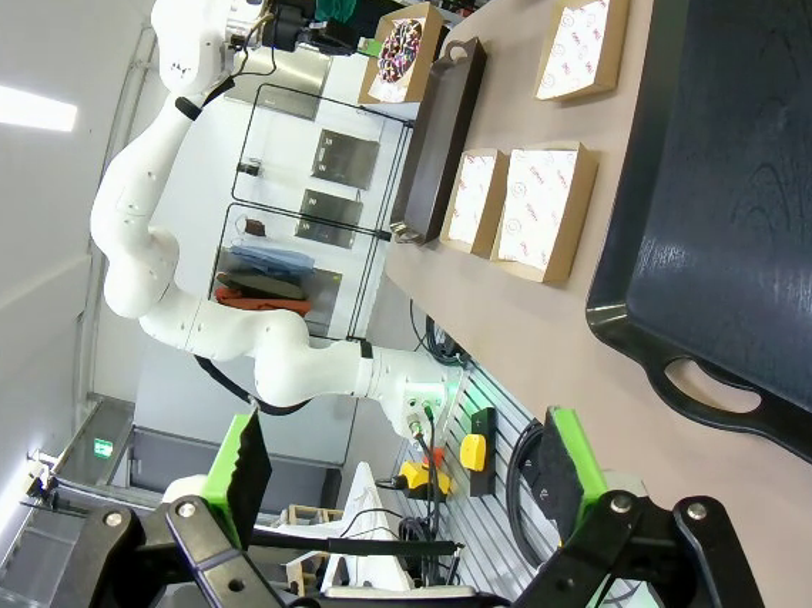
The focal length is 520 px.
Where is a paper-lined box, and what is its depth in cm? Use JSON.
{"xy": [477, 198], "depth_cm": 71.6}
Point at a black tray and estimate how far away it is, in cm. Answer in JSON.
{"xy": [721, 274], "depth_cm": 30.1}
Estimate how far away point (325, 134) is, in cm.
424.9
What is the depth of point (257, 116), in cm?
409.5
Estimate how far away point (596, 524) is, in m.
0.086
